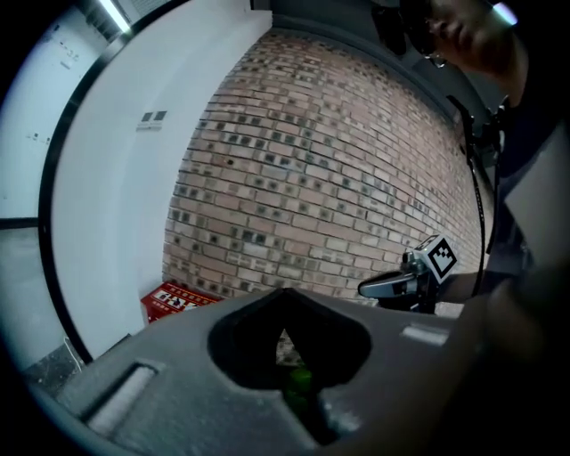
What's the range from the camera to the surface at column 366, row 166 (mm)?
620
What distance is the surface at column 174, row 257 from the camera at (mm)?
565
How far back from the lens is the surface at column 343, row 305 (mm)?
64
